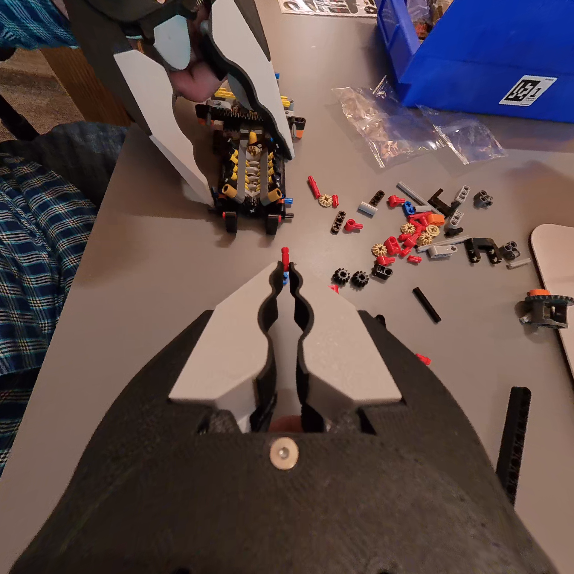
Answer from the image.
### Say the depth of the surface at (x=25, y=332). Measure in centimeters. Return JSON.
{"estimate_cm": 15.5}

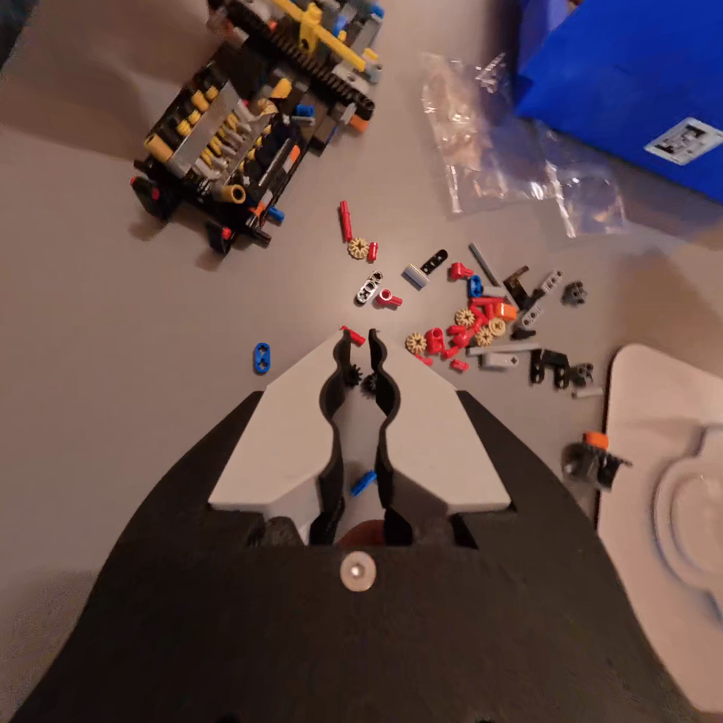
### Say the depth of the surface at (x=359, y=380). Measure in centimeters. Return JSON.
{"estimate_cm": 16.8}

